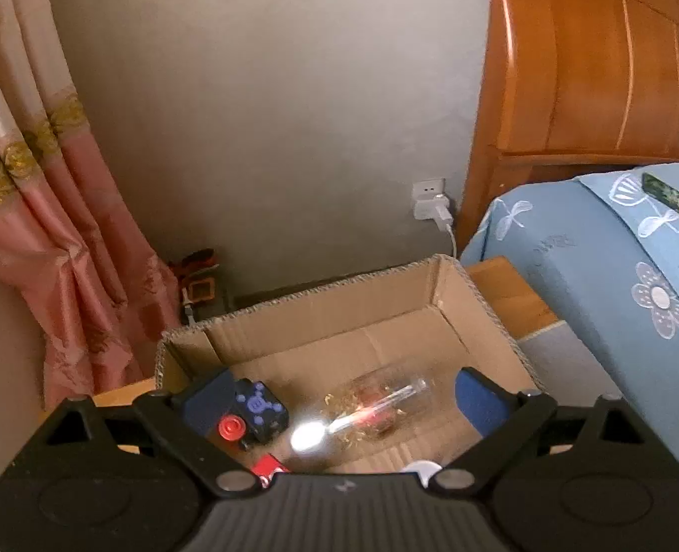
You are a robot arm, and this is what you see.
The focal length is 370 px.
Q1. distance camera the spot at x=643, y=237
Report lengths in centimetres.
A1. 53 cm

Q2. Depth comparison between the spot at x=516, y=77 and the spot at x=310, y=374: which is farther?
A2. the spot at x=516, y=77

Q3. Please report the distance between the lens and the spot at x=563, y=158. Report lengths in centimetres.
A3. 64 cm

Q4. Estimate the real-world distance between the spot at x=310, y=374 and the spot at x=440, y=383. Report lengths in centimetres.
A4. 11 cm

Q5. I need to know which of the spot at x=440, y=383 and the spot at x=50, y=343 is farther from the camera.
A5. the spot at x=50, y=343

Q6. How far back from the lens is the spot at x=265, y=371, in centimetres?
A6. 31 cm

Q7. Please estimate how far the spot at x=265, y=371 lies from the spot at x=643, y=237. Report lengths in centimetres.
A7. 69 cm

